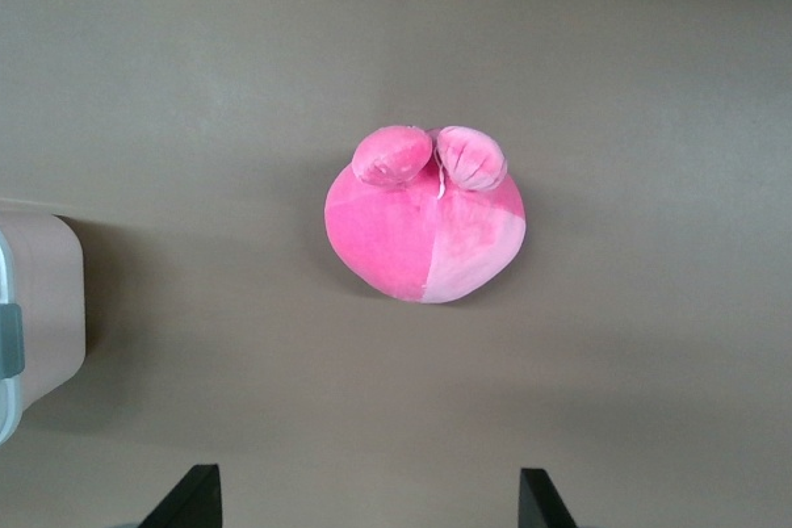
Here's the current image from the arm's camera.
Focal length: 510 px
Input: What is the fingertip distance to the lid seen at column 4, row 323?
[A] 8.1 inches
[B] 22.9 inches
[C] 16.2 inches
[D] 11.4 inches
Output: C
Input: Do you know how far the fingertips are from the toy seen at column 424, row 216?
[A] 6.6 inches
[B] 10.5 inches
Output: B
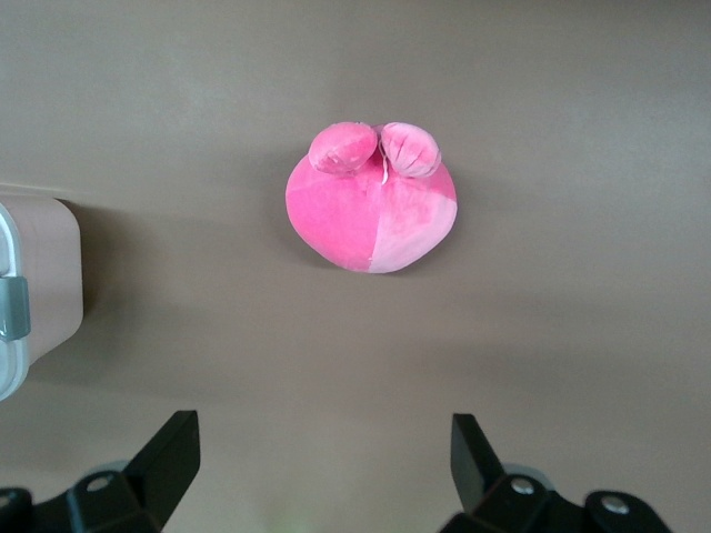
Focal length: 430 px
Input: What is the fingertip distance to the toy seen at column 371, row 197?
[A] 14.7 inches
[B] 10.3 inches
Output: B
Input: Do you know how far the fingertips are from the lid seen at column 13, row 285?
[A] 33.3 inches
[B] 16.1 inches
Output: B
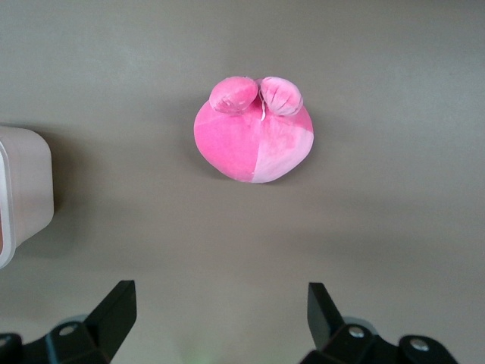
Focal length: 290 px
Input: What is the fingertip distance to the toy seen at column 253, row 129?
[A] 10.0 inches
[B] 17.7 inches
Output: A
